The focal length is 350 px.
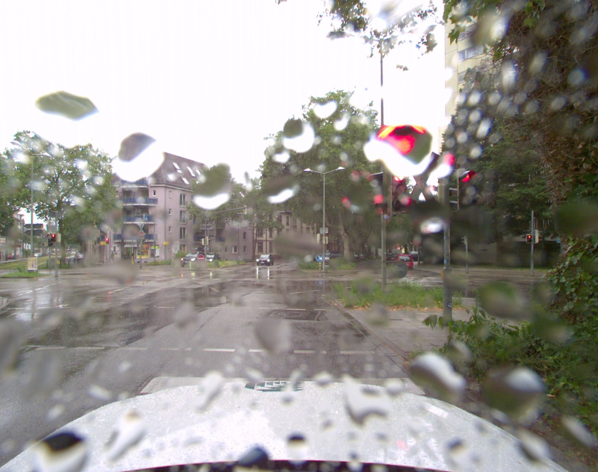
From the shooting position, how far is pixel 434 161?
24.2ft

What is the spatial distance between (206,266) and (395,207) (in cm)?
2715

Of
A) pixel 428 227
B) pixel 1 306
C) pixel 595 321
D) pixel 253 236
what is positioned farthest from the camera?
pixel 253 236

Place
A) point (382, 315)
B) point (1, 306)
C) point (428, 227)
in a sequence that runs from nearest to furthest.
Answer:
point (382, 315) < point (1, 306) < point (428, 227)

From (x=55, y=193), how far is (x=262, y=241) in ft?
152

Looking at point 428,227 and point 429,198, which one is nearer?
point 429,198

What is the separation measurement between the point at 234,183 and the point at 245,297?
1942 inches

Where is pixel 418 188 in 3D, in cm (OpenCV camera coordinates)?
(238, -95, 731)

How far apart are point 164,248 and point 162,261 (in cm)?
792

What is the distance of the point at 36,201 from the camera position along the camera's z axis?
28.9 meters

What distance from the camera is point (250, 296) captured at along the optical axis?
36.5 ft

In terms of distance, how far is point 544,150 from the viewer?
3.72 meters

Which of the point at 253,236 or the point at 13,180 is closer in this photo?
the point at 13,180

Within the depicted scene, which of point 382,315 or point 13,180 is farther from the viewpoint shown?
point 13,180

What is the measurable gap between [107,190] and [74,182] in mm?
3344

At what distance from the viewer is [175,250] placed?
176 feet

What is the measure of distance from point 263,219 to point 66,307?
5467cm

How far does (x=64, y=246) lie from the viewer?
117 feet

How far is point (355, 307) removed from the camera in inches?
366

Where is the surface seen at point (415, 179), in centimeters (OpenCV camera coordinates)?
(231, -112, 733)

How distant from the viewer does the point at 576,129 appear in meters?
3.35

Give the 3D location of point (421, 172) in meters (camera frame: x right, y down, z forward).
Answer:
(2.42, -1.26, 7.34)

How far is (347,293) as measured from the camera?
10999mm
